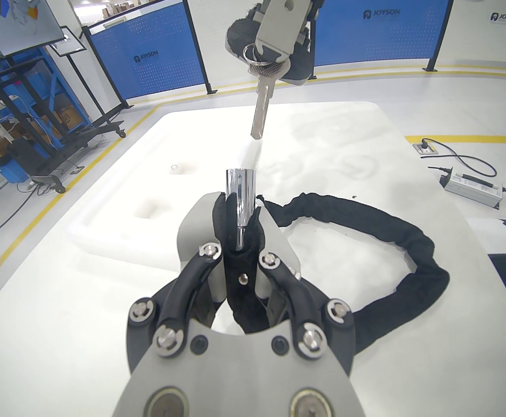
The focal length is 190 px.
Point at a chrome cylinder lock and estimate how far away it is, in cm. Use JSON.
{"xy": [240, 190], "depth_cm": 11.8}
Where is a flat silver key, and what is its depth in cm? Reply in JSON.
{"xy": [261, 106], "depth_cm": 10.8}
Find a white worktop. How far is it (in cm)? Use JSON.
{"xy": [80, 316], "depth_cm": 19.2}
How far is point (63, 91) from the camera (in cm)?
217.9
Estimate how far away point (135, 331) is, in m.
0.062
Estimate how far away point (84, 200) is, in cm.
33.6
